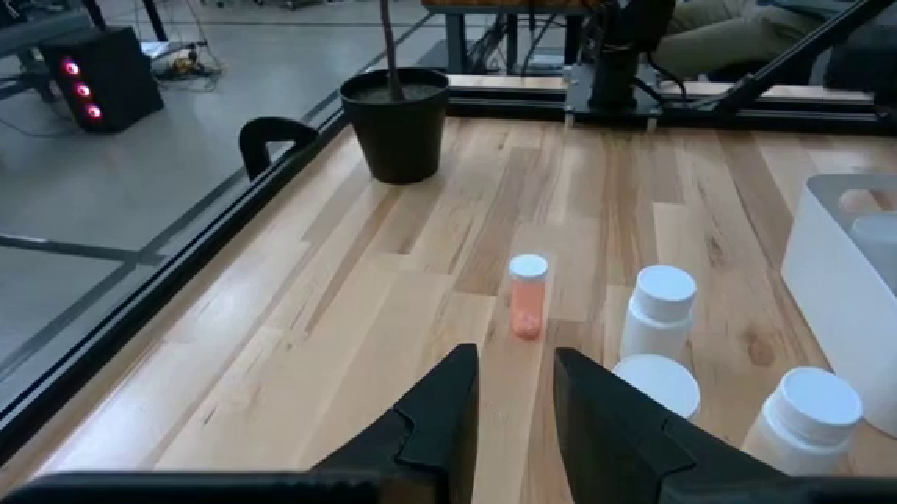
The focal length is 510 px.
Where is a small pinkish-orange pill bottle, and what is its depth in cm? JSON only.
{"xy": [529, 266], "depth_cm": 34.8}
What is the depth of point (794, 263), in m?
0.40
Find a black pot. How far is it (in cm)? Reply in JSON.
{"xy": [398, 126], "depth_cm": 52.1}
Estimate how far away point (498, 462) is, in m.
0.30
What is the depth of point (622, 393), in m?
0.08
